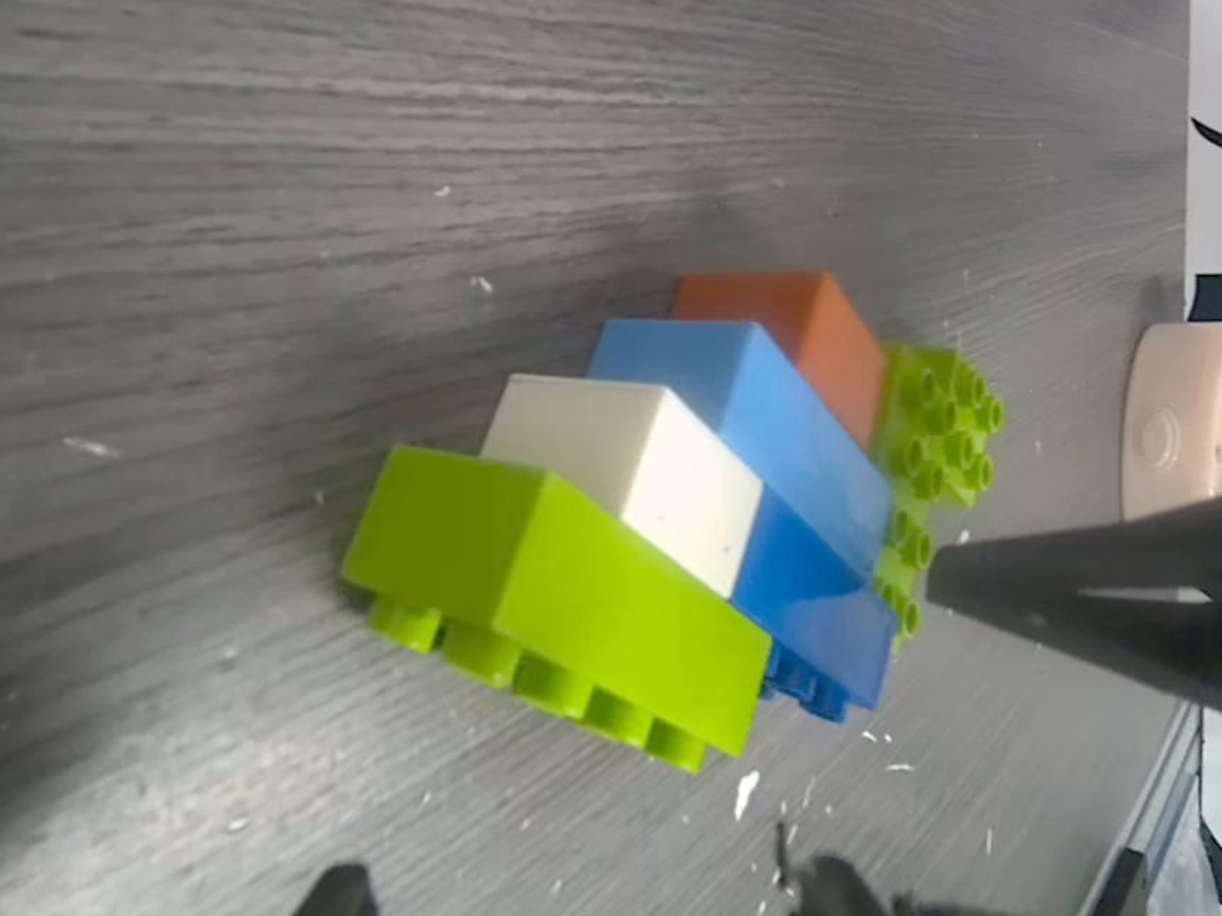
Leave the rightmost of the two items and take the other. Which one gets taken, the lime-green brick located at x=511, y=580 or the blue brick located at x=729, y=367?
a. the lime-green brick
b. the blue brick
a. the lime-green brick
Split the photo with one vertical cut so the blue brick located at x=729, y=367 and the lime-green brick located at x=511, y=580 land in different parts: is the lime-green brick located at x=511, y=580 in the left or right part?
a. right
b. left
b. left
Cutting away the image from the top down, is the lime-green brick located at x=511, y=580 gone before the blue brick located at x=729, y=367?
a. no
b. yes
a. no
